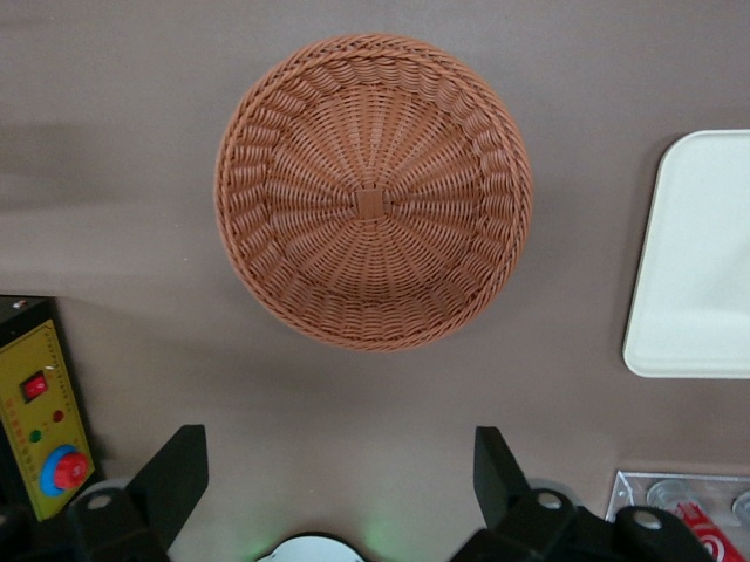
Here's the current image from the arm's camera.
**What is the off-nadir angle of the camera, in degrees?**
22 degrees.

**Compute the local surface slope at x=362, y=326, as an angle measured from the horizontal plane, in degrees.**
58 degrees.

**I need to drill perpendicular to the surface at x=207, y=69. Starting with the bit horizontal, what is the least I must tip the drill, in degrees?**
90 degrees.

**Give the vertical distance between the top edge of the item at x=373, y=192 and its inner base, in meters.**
0.052 m.

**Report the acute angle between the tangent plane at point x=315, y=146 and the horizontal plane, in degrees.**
3 degrees.

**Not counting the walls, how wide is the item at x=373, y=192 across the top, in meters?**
0.272 m.

